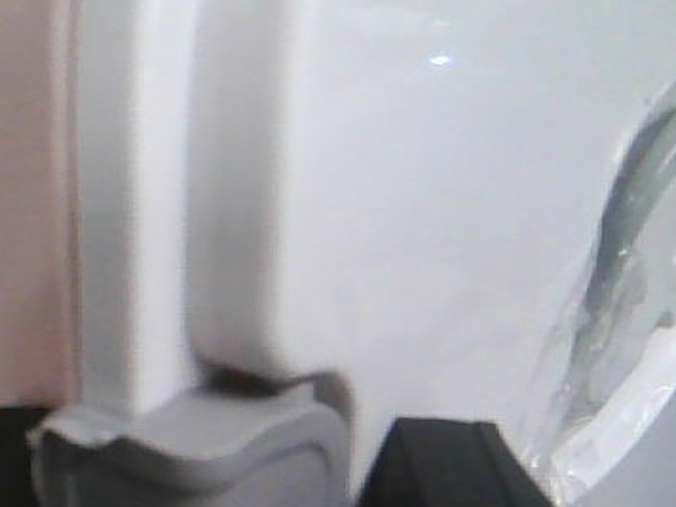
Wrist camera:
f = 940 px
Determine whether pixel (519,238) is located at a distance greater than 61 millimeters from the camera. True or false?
true
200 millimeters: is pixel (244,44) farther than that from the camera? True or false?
false
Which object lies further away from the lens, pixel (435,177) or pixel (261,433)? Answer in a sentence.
Pixel (435,177) sits farther back.
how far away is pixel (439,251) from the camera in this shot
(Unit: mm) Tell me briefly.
127 millimeters or so.
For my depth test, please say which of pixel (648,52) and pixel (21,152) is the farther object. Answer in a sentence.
That's pixel (648,52).
